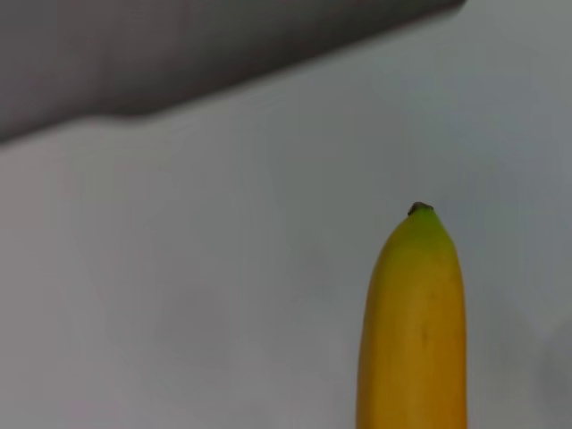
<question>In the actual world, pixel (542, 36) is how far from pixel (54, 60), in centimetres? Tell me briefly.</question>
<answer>Straight-line distance, pixel (542, 36) to pixel (54, 60): 39.6cm.</answer>
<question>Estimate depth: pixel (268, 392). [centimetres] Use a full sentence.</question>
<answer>Pixel (268, 392) is at a depth of 29.5cm.</answer>
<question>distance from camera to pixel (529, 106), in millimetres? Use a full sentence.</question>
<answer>The z-distance from the camera to pixel (529, 106) is 417mm.</answer>
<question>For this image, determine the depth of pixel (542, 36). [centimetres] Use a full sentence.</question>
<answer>The camera is separated from pixel (542, 36) by 46.5cm.</answer>
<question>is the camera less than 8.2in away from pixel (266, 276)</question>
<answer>No</answer>
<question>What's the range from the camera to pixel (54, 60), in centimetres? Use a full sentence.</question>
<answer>From where the picture was taken, pixel (54, 60) is about 41.2cm away.</answer>
